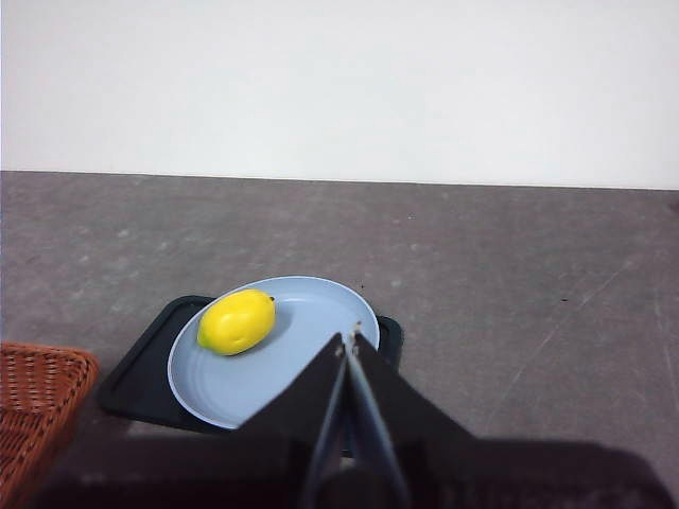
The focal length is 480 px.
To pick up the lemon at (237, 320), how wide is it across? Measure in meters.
Looks like 0.054 meters.

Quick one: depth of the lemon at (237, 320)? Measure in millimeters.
Approximately 448 millimeters.

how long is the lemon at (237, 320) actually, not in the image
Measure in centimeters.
7.9 centimeters.

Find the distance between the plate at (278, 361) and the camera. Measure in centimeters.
The plate at (278, 361) sits about 46.3 centimeters away.

